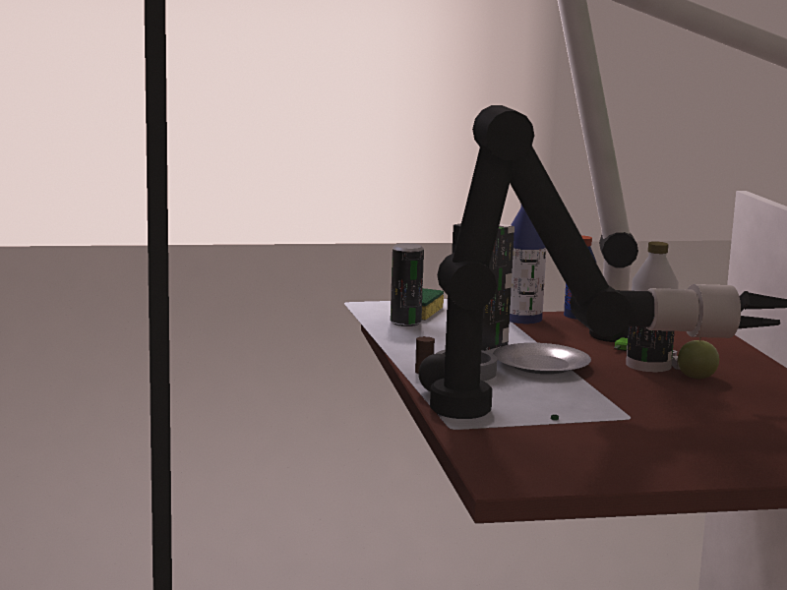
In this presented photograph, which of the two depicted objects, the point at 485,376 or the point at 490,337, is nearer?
the point at 485,376

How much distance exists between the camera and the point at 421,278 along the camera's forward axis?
86.85 inches

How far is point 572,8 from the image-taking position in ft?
6.726

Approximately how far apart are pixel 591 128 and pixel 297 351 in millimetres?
2775

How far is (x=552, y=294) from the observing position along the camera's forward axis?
18.710 ft

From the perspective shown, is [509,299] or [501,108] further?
[509,299]

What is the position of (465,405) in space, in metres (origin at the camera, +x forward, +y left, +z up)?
(1.760, -0.097, -0.148)

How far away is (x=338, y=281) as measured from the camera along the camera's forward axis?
5.813 m

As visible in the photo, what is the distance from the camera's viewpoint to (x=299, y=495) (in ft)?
11.371

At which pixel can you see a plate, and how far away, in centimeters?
(542, 357), 204.8 centimeters

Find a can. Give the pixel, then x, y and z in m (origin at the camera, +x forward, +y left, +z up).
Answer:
(406, 284), at (2.193, -0.022, 0.017)

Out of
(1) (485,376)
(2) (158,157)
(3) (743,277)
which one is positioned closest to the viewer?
(2) (158,157)

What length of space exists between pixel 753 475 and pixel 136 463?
92.86 inches

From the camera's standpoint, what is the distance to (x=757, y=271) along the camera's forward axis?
2286mm

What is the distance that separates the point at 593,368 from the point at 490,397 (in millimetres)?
292

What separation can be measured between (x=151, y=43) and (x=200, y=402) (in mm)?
2947

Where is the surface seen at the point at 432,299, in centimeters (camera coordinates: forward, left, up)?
(227.7, -6.7, -0.8)

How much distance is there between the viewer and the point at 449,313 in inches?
69.37

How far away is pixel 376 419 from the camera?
4.063 m
